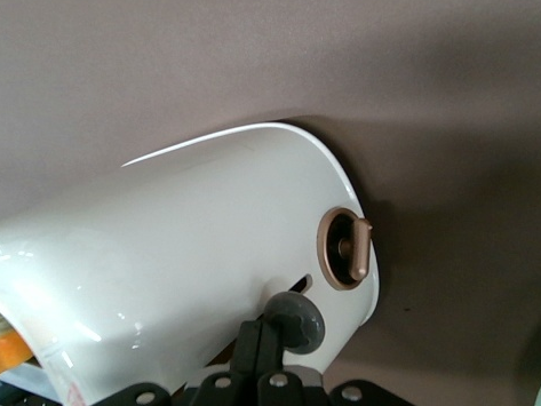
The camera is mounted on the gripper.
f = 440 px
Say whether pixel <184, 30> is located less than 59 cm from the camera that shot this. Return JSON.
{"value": true}
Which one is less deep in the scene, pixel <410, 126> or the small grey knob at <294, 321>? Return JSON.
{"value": "small grey knob at <294, 321>"}
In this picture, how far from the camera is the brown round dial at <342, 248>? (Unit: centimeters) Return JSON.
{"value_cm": 20.8}
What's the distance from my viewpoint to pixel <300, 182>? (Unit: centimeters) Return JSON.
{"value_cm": 20.6}
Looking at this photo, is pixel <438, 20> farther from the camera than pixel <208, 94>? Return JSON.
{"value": false}
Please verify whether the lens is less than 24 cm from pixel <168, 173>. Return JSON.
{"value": true}
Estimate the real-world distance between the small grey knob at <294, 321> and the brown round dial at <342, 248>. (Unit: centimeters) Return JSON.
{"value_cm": 6.3}
